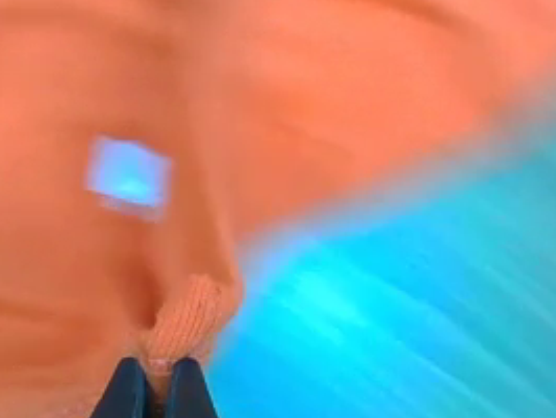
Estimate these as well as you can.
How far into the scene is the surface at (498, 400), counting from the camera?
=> 12.5 inches
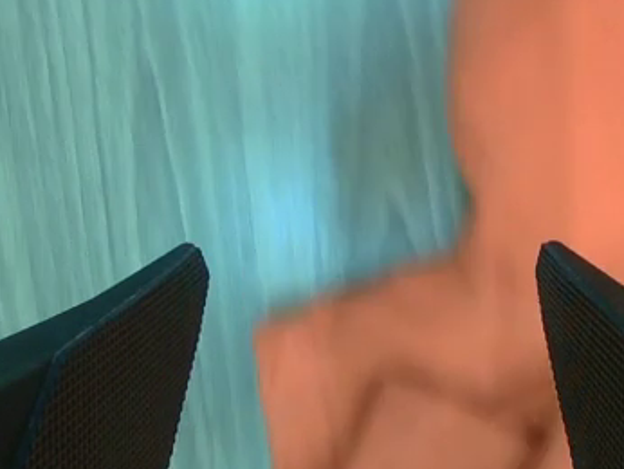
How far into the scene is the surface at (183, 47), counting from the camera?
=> 8.1 inches
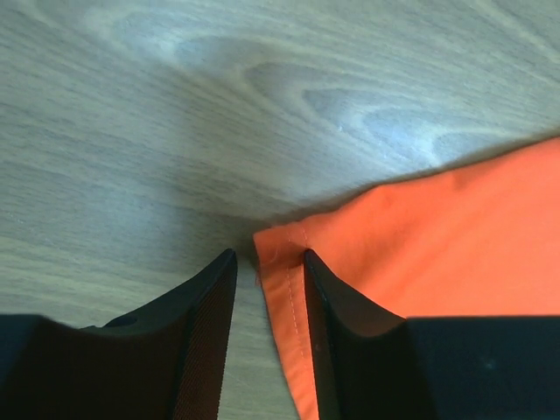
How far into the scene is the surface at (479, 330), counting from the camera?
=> 1.3 inches
